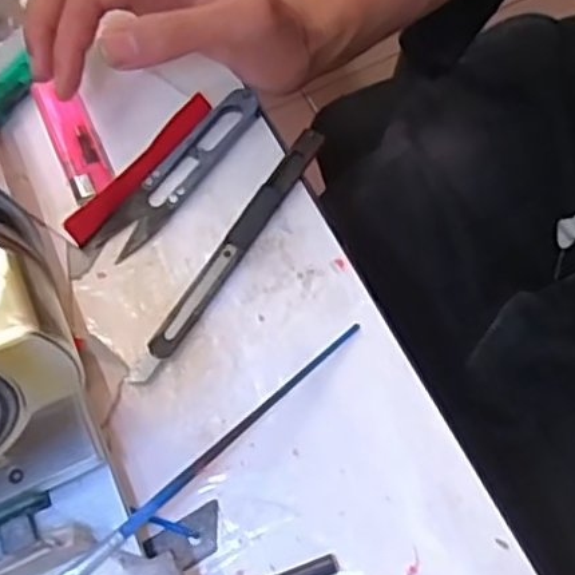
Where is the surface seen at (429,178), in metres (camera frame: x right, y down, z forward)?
(0.086, -0.066, 0.469)

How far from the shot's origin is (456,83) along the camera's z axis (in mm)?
487

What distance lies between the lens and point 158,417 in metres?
0.32

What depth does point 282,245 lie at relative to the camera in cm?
35.1

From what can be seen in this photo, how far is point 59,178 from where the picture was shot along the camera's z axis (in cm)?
36.6

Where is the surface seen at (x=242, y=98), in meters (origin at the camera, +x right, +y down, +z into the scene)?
(-0.022, -0.091, 0.373)

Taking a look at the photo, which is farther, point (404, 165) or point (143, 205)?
point (404, 165)

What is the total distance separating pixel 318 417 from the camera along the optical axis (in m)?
0.32

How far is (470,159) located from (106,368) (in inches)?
10.27

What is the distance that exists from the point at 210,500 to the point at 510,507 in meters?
0.17

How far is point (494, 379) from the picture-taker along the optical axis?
42.2 centimetres

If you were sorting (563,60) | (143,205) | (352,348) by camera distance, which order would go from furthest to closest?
(563,60) > (143,205) > (352,348)

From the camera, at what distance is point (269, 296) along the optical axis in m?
0.34

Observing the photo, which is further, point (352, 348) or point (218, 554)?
point (352, 348)

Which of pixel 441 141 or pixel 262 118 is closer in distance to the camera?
pixel 262 118

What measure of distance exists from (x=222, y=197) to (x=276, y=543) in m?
0.16

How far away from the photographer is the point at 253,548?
0.30 meters

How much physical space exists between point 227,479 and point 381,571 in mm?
69

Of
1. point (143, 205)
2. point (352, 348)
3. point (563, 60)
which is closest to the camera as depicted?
point (352, 348)

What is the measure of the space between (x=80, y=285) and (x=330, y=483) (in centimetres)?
14.4

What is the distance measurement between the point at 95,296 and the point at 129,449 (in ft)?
0.24

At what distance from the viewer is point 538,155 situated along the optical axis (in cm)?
46.0

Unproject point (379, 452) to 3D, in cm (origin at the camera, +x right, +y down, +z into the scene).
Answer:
(3.7, 6.6, 31.0)
